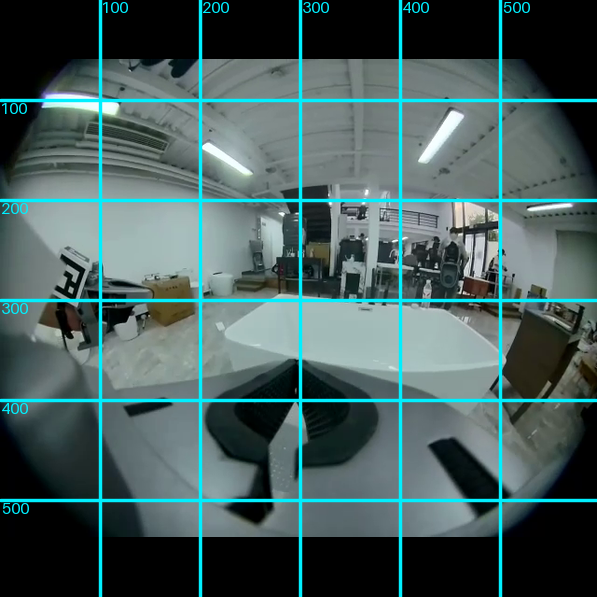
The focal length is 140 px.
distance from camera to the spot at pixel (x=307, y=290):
339 cm
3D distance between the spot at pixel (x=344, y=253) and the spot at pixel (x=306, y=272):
100 cm
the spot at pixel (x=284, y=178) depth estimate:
271 cm
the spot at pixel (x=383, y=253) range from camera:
278 cm
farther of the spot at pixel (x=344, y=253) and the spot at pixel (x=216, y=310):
The spot at pixel (x=344, y=253)
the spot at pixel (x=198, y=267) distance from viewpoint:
272 cm
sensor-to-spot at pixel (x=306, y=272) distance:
339 cm
